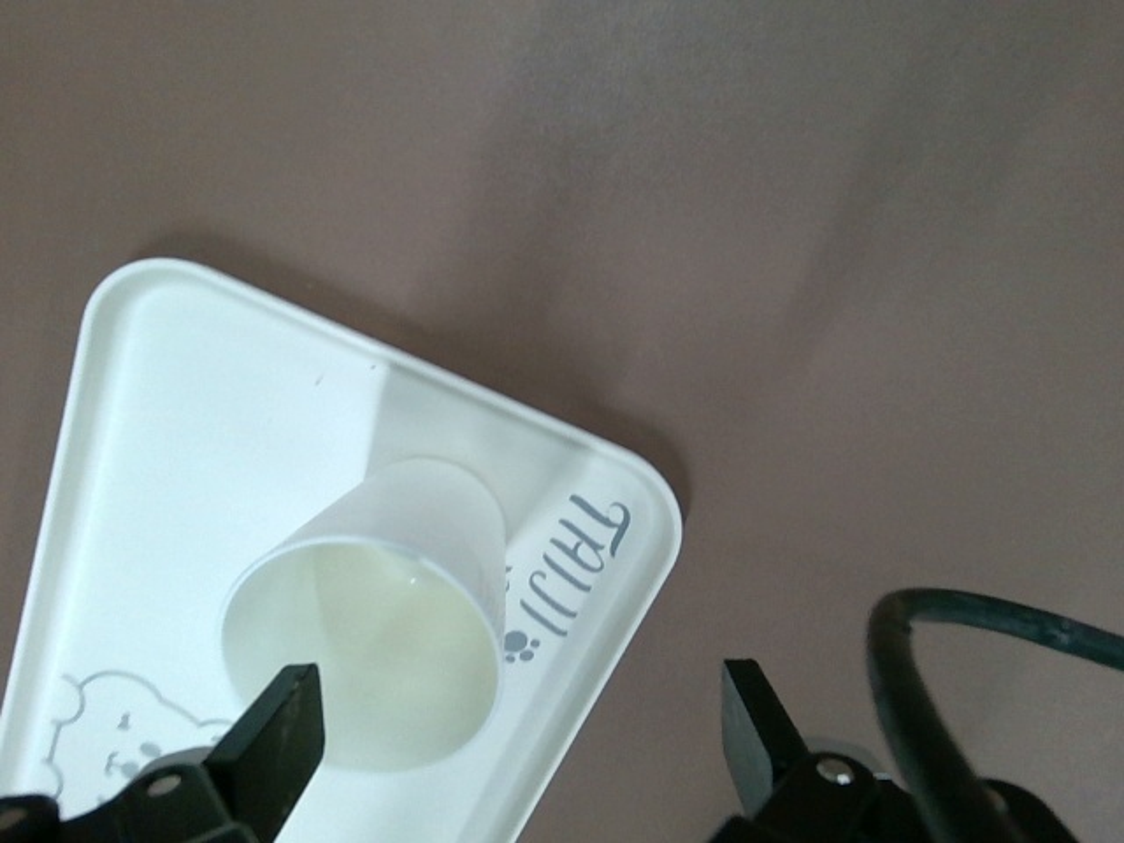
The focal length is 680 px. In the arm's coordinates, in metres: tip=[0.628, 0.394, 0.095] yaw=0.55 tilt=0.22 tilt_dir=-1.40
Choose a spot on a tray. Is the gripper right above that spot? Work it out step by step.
Tray: pixel (229, 411)
Spot straight below the gripper: (554, 508)
Gap right in the picture ≈ -0.117 m
Gap up in the picture ≈ 0.037 m
Picture right, in the arm's axes = (cos(yaw), sin(yaw)) = (cos(0.55), sin(0.55)) = (0.853, 0.523)
Picture up, in the arm's axes = (-sin(yaw), cos(yaw)) = (-0.523, 0.853)
Move = gap right × picture right + gap up × picture up = -0.117 × (0.853, 0.523) + 0.037 × (-0.523, 0.853) = (-0.119, -0.030) m
Goal = tip + move = (0.628, 0.394) + (-0.119, -0.030) = (0.509, 0.364) m
Distance to move = √((-0.119)² + (-0.030)²) = 0.123 m
Lined up (within 0.02 m)? 0.123 ≥ 0.02, so no
